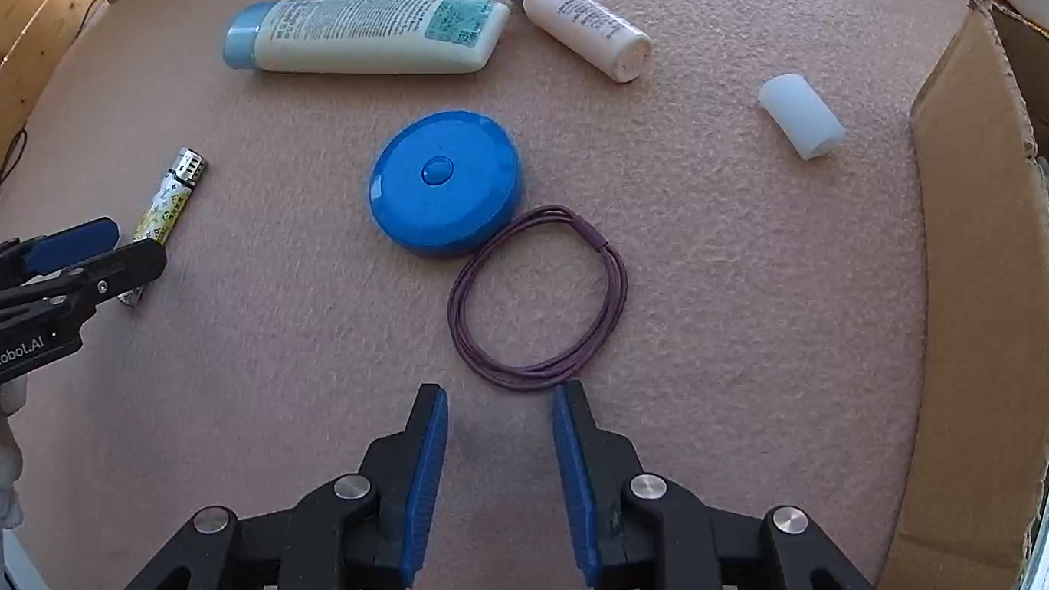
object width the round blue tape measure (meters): 0.05
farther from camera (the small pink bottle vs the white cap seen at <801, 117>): small pink bottle
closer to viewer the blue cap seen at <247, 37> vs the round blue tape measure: round blue tape measure
